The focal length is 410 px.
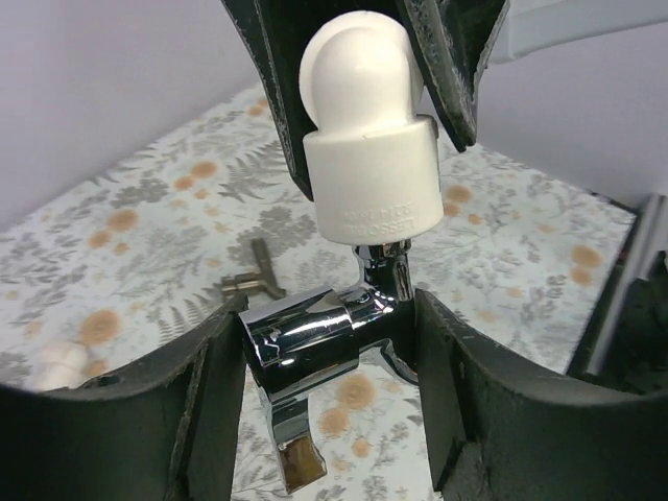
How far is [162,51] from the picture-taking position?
0.64 metres

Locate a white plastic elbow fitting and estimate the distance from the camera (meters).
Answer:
[366,157], 0.108 meters

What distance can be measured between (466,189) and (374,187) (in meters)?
0.59

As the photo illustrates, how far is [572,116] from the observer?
66.7cm

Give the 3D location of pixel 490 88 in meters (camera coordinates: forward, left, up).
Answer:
(0.719, -0.265, 0.289)

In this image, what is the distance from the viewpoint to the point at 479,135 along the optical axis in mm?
784

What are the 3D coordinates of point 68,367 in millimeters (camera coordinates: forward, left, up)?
(424, 285, -122)

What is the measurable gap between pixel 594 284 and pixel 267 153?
20.97 inches

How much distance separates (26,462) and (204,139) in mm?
741

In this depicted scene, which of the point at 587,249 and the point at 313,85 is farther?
the point at 587,249

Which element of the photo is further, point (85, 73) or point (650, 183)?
point (650, 183)

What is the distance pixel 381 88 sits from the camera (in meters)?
0.11

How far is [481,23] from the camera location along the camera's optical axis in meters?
0.13

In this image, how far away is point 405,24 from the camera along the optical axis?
0.11 metres

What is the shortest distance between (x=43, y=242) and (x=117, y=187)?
12.9 centimetres

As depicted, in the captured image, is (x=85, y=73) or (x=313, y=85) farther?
(x=85, y=73)

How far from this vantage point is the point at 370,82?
0.11 meters

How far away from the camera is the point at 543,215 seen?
2.064ft

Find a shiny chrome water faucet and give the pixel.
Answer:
(313, 340)
